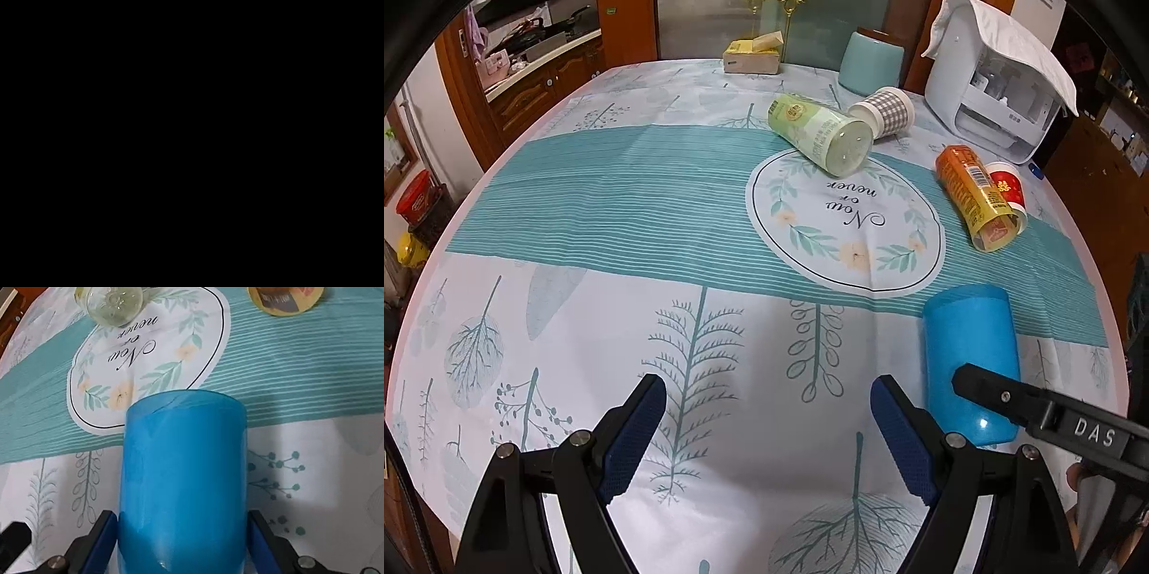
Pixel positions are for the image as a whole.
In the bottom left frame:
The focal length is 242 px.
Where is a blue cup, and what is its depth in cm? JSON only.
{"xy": [181, 495], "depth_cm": 9.4}
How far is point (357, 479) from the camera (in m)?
0.112
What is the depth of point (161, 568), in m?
0.090
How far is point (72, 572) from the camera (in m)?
0.069
